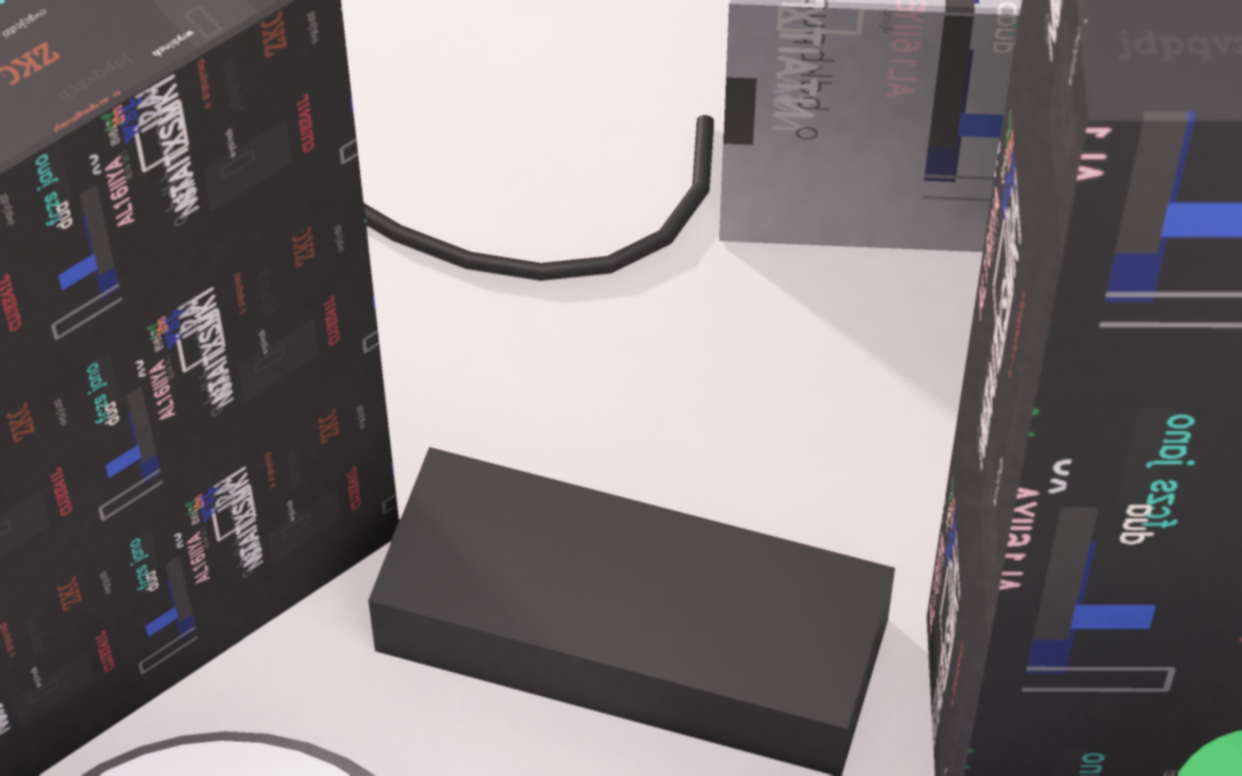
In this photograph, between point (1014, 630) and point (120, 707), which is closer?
point (1014, 630)

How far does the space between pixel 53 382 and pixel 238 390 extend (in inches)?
1.76

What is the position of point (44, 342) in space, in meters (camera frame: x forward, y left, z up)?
(0.509, 0.088, 0.007)

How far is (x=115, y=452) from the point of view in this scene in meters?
0.544

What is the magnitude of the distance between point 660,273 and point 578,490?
6.7 centimetres

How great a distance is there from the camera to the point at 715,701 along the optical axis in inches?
23.36

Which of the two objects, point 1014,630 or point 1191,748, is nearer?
point 1014,630

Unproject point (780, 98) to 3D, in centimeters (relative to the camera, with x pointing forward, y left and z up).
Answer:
(62.8, -3.0, 5.5)

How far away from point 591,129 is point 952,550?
15.3cm

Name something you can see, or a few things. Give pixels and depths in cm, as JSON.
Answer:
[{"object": "block", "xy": [633, 610], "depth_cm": 60.0}]

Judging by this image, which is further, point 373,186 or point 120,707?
point 373,186

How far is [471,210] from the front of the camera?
2.208ft

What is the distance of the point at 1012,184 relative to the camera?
1.579 feet

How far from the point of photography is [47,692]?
1.915 feet

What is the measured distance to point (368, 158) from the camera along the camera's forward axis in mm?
680

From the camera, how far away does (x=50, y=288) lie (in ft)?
1.643

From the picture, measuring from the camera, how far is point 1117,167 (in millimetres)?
409

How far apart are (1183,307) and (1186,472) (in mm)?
42
